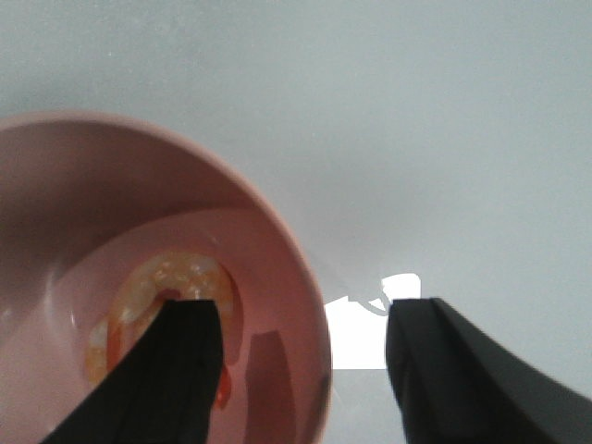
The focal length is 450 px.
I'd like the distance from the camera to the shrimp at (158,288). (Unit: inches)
6.5 inches
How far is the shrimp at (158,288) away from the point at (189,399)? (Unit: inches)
3.6 inches
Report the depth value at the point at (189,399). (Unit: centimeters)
8.0 centimeters
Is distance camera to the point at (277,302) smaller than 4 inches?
No
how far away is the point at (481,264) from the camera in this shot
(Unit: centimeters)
18.4 centimeters
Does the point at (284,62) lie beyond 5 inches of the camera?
Yes
